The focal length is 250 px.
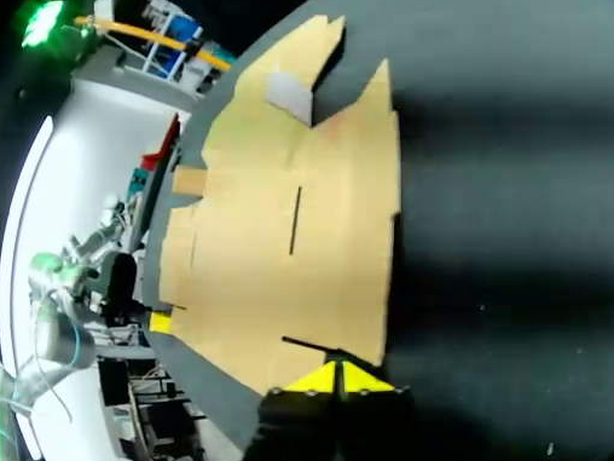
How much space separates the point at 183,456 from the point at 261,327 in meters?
2.939

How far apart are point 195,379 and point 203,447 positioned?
9.093 feet

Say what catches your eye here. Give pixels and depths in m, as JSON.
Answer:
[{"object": "flat box", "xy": [295, 248], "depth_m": 0.145}]

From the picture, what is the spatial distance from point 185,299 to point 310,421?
0.266m

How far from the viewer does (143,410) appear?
1.653 metres

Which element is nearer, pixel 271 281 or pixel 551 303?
pixel 551 303

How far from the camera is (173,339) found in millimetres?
304

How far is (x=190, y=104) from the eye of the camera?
9.894 ft

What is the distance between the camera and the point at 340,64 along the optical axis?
174 millimetres

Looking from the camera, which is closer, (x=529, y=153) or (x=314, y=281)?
(x=529, y=153)

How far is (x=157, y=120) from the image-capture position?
2842mm

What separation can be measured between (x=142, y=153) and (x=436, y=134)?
354.4 cm

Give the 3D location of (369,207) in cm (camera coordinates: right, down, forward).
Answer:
(2.8, -1.1, 11.3)

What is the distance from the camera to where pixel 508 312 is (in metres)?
0.061

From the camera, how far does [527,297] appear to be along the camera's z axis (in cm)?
5.8

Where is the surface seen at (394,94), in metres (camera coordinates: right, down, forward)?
(0.047, -0.080, 0.125)

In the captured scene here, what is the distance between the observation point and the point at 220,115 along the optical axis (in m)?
0.367

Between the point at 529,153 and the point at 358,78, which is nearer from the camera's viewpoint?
the point at 529,153
